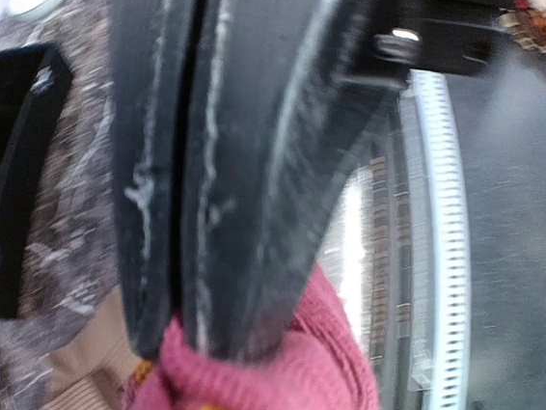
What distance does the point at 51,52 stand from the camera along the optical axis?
327 mm

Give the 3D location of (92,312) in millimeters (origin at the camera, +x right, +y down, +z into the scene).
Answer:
(-197, 118, 313)

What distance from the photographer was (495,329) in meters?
0.327

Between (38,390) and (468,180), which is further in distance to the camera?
(468,180)

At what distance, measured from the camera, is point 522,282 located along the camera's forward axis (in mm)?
346

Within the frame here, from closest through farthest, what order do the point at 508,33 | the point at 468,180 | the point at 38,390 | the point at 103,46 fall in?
the point at 38,390
the point at 468,180
the point at 103,46
the point at 508,33

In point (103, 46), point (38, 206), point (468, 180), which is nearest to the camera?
point (38, 206)

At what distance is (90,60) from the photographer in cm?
41.1

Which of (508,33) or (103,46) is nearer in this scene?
(103,46)

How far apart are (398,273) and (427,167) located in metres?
0.140

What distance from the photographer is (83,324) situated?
12.12 inches

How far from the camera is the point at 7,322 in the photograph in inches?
11.66

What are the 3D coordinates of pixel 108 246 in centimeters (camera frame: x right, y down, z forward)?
(-18.3, 4.7, 33.6)

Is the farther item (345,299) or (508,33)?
(508,33)

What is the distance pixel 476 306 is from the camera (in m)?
0.335

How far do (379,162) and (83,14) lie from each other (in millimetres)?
539

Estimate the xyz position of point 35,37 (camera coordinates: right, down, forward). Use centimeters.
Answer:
(-42.2, -29.5, 42.8)

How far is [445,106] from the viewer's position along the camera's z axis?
0.416 meters

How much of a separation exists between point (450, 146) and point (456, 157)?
0.058 feet

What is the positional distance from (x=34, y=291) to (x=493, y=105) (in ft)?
2.263

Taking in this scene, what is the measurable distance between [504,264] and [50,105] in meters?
0.621

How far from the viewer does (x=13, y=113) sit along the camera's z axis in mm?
325

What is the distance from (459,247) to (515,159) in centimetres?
18.5
